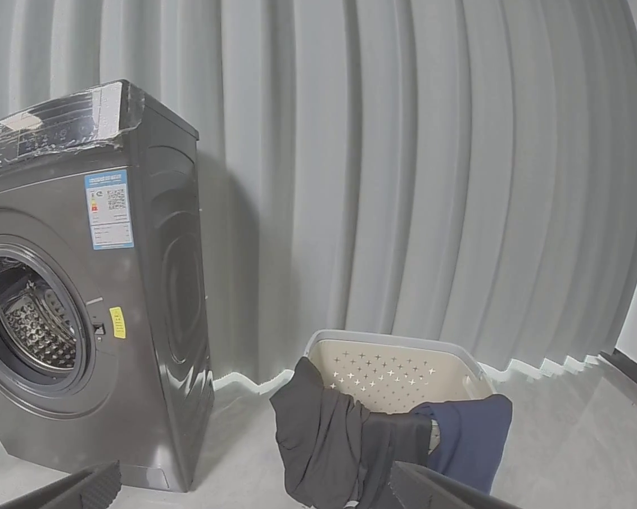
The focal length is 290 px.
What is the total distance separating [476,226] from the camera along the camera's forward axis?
1.073 m

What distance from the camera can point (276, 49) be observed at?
84.8cm

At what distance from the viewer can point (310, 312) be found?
3.439 feet

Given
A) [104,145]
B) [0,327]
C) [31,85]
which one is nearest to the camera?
[104,145]

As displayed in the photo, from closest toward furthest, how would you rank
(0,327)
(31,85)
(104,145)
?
(104,145), (0,327), (31,85)

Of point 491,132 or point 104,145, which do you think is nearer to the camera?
point 104,145

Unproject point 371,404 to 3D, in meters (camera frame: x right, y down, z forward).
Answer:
(0.155, 0.390, 0.721)

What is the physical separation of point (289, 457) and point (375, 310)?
67.3 cm

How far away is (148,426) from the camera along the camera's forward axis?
1.395 feet

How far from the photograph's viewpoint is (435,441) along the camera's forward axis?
43.8cm

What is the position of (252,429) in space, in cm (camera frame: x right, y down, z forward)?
(-18.2, 51.7, 75.2)

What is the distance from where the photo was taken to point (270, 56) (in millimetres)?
833

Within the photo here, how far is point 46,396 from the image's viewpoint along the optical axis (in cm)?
38.1

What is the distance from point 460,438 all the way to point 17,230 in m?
0.813

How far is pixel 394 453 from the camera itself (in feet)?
1.424

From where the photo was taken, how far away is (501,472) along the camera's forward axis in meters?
0.647

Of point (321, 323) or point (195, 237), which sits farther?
point (321, 323)

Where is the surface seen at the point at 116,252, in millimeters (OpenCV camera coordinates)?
(-285, -14, 359)

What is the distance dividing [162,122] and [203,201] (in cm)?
45.4

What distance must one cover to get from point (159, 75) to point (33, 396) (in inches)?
39.25

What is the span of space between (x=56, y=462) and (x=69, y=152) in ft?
2.426

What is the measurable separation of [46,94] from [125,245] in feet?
3.085

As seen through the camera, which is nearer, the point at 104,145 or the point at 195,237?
the point at 104,145
